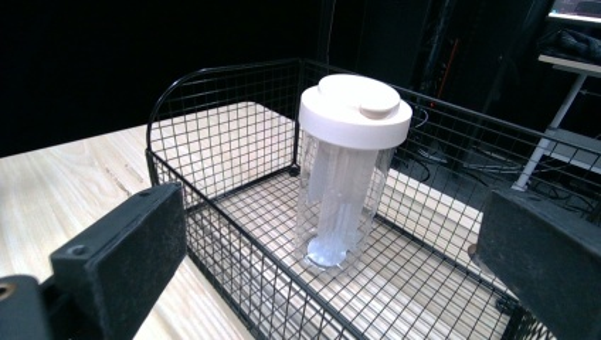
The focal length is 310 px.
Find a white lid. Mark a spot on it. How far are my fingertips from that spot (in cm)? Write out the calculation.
Where the fingertips would meet: at (324, 187), depth ≈ 11.2 cm
White lid: at (356, 114), depth ≈ 20.7 cm
Ahead = object depth - fingertip depth = 20.7 - 11.2 = 9.5 cm
Right of the fingertips ≈ 2.9 cm
Down from the fingertips ≈ -4.4 cm
Total distance = √(ahead² + right² + down²) = √(9.5² + 2.9² + (-4.4)²) = 10.9 cm
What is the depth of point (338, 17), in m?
1.463
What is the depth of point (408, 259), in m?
0.336
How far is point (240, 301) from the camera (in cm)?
26.8
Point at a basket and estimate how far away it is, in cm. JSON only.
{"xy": [418, 293], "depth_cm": 29.8}
